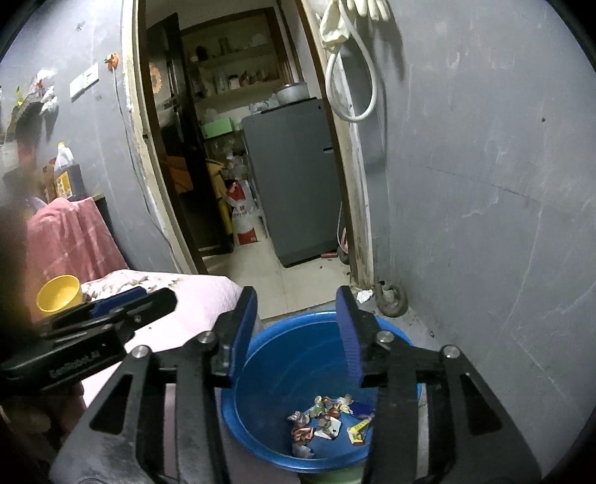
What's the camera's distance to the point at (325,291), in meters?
1.063 meters
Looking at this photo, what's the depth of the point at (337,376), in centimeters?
41.0 centimeters
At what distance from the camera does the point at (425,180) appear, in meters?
0.559 meters
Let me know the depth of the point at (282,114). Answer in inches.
39.1 inches
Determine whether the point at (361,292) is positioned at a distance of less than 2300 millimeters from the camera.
yes
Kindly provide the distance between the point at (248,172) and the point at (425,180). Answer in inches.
52.6 inches
